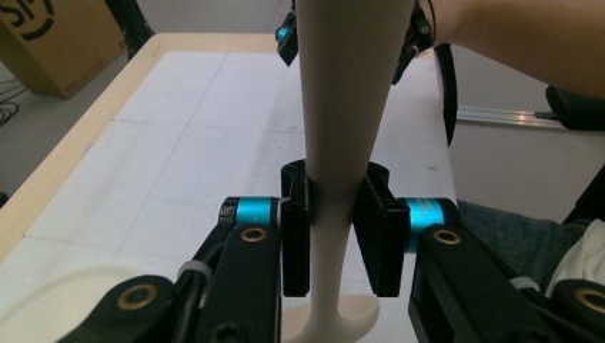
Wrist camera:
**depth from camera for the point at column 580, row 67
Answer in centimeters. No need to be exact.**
33

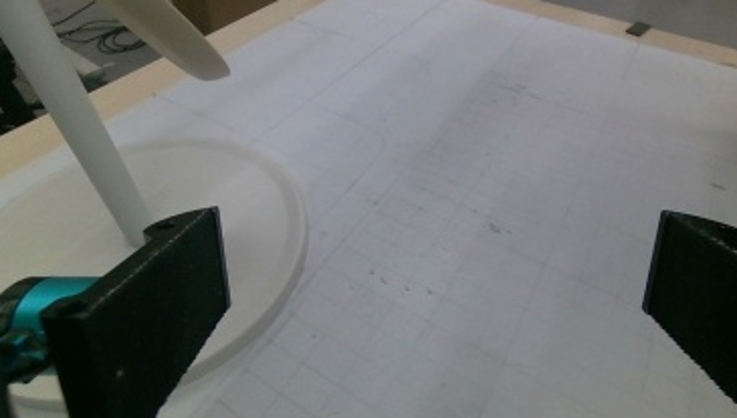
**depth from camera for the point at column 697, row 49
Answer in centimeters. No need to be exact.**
53

